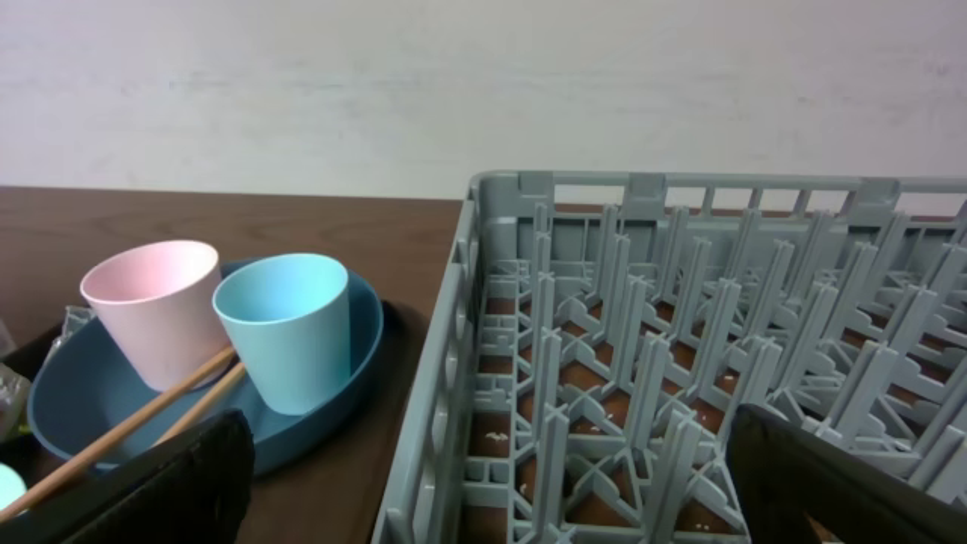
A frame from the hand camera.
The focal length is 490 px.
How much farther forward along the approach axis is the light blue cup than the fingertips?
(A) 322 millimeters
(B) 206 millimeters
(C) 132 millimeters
B

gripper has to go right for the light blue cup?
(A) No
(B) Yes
A

